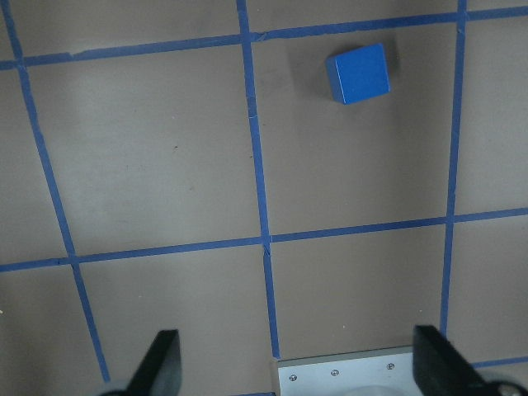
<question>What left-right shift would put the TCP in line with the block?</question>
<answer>right by 3.2 inches</answer>
